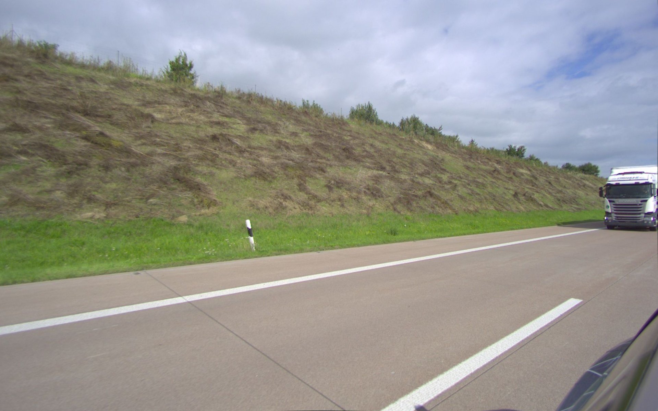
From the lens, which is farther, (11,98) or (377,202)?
(377,202)

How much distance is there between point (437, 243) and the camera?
12705 millimetres

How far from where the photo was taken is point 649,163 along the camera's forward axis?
2220 centimetres

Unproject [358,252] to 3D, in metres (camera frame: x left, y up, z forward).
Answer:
(-1.03, -1.46, 10.15)

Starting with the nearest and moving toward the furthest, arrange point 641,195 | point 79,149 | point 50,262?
point 50,262 < point 79,149 < point 641,195

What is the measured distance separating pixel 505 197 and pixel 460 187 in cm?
751

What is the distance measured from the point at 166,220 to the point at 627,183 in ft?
90.9

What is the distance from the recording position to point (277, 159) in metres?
20.4

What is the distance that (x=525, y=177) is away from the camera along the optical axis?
49.4m

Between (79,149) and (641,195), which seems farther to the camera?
(641,195)

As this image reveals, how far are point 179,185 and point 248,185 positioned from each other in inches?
131

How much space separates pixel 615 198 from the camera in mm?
21325

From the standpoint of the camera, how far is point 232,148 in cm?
1925

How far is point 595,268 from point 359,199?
44.1 ft

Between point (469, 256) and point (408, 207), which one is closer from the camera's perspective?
point (469, 256)

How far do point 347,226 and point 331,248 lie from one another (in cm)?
595

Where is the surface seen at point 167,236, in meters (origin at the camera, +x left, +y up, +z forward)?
(5.32, -1.14, 11.52)

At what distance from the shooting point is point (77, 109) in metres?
16.2

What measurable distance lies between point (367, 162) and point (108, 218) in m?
19.1

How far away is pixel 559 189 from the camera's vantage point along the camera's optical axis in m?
52.1

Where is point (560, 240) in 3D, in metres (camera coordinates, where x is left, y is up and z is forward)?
(-9.51, -1.52, 13.71)

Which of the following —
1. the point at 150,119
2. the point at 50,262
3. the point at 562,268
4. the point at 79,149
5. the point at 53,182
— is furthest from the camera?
the point at 150,119

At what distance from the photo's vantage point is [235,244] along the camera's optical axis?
32.0 ft
